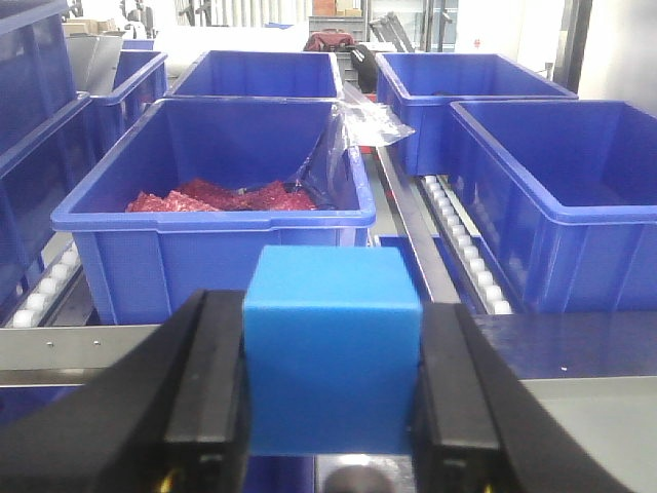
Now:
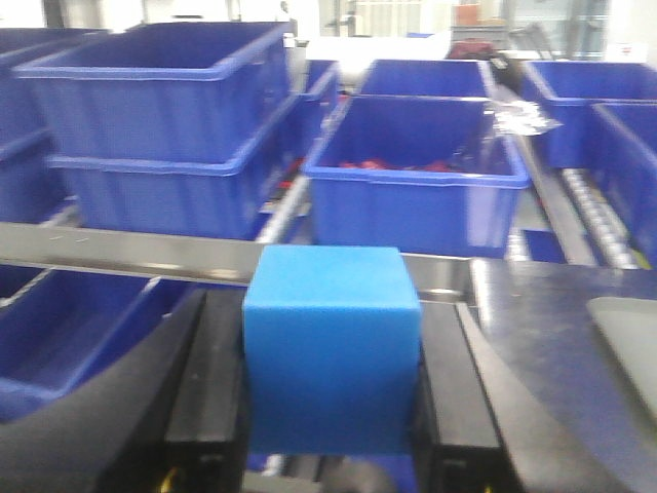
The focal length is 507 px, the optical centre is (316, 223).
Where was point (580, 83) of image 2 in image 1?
[436, 77]
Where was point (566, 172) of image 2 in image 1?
[425, 179]
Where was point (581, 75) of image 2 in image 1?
[436, 68]
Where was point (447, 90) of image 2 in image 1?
[295, 88]
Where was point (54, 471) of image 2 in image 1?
on the gripper
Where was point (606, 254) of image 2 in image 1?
[474, 289]
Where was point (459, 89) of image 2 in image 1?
[307, 87]
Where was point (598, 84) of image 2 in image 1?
[454, 78]
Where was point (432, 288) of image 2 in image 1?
hidden
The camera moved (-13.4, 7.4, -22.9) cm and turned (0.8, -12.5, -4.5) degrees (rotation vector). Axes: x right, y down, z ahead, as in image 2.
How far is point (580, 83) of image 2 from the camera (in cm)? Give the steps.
Same point in image 1: (436, 77)
Lens distortion: small
Corrected for the turn = (436, 77) rotated by (-0.8, 12.5, 4.5) degrees = (573, 88)
Parallax in x = 573 − 580 = -7 px, too small to triangulate
Depth ≈ 150.0 cm
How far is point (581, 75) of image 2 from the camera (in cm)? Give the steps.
Same point in image 1: (436, 68)
Lens distortion: small
Corrected for the turn = (436, 68) rotated by (-0.8, 12.5, 4.5) degrees = (573, 78)
Parallax in x = 573 − 581 = -8 px, too small to triangulate
Depth ≈ 149.4 cm
